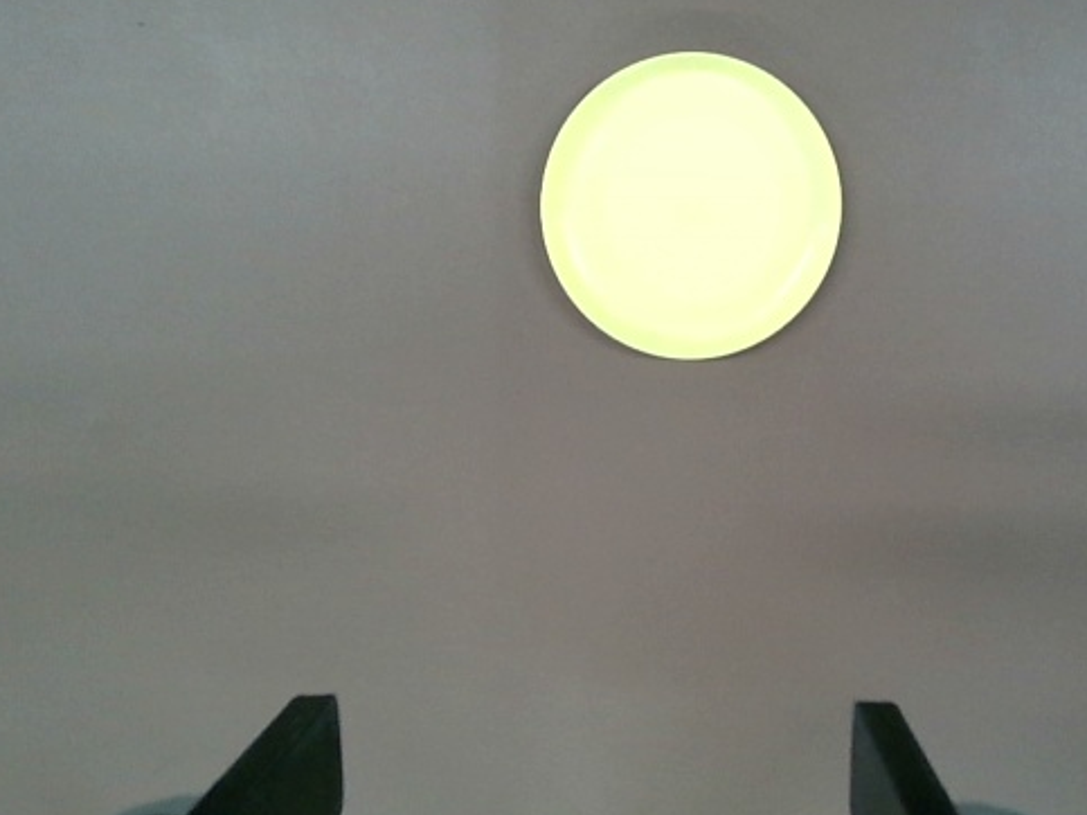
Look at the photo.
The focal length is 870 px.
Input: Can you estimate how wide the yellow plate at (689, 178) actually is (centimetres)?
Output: 18.5 centimetres.
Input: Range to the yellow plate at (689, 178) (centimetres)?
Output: 54.2 centimetres.
